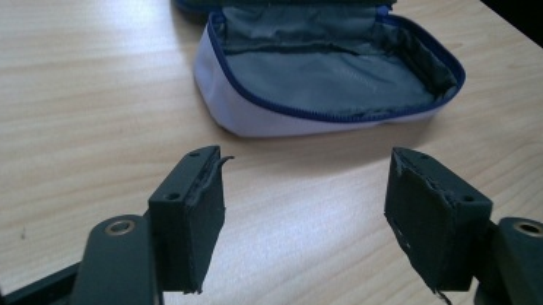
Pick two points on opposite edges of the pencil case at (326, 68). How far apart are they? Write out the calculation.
Real size ≈ 22.2 cm
Endpoints: (194, 68), (461, 68)
Size in the image = 461 - 194 = 267 px
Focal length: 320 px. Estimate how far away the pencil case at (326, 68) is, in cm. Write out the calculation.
Distance from the camera = focal length · real size / size in the image = 320 · 22.2 / 267 = 26.6 cm
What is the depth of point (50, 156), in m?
0.18
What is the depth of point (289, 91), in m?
0.25
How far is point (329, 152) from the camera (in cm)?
23.9
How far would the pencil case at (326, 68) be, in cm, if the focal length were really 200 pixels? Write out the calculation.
Distance from the camera = focal length · real size / size in the image = 200 · 22.2 / 267 = 16.6 cm
